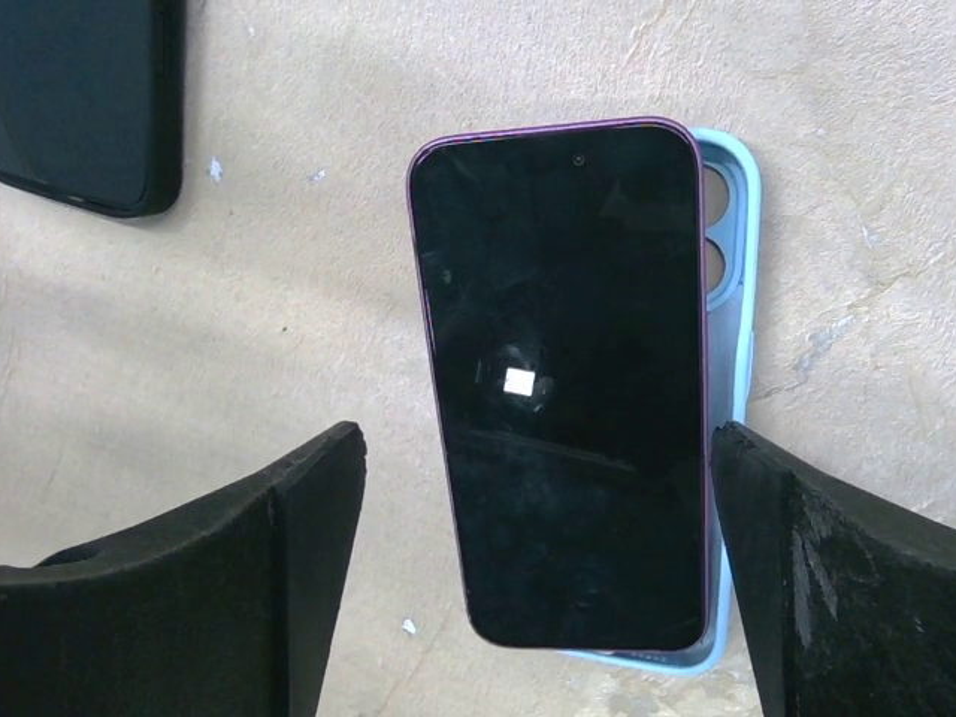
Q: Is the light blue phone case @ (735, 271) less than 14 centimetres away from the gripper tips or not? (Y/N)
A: Y
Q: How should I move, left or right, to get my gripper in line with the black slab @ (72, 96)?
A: Left
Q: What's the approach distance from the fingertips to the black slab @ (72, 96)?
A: About 10.7 centimetres
